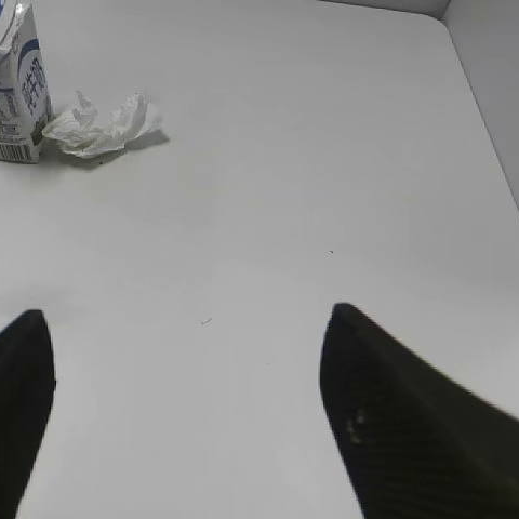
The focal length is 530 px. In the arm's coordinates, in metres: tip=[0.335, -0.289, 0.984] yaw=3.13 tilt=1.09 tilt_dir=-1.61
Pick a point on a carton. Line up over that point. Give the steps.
Carton: at (9, 92)
Where the gripper would land: below the image
Error right in the image ≈ -0.118 m
Error up in the image ≈ 0.264 m
Image right, in the arm's axes = (cos(yaw), sin(yaw)) = (cos(3.13), sin(3.13)) = (-1.000, 0.012)
Image up, in the arm's axes = (-sin(yaw), cos(yaw)) = (-0.012, -1.000)
Move = error right × image right + error up × image up = -0.118 × (-1.000, 0.012) + 0.264 × (-0.012, -1.000) = (0.115, -0.265) m
New position = tip + move = (0.335, -0.289) + (0.115, -0.265) = (0.450, -0.554) m
Distance to move = √(0.115² + (-0.265)²) = 0.289 m
Lined up before moving (within 0.02 m)? 0.289 ≥ 0.02, so no
